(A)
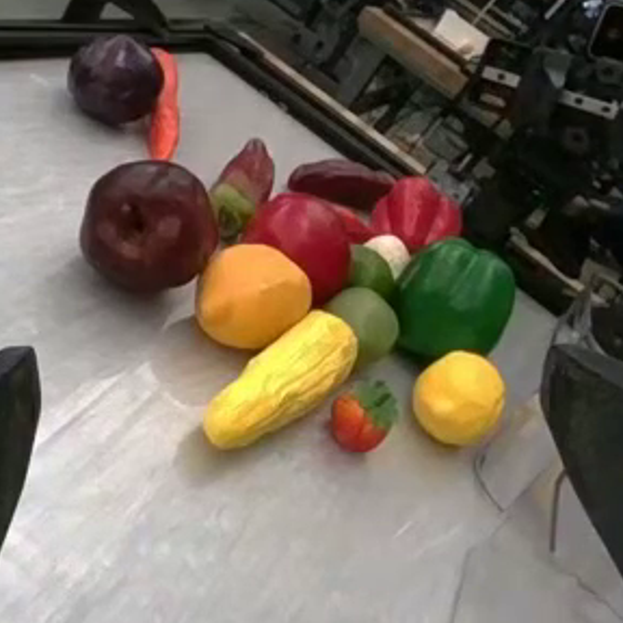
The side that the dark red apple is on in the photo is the left.
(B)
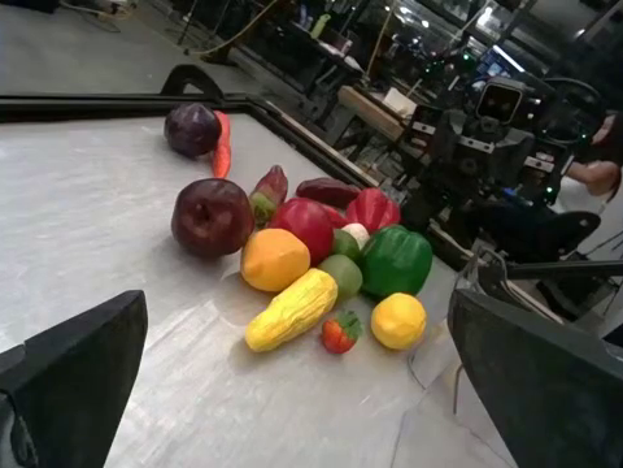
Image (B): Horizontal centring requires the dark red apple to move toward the right.
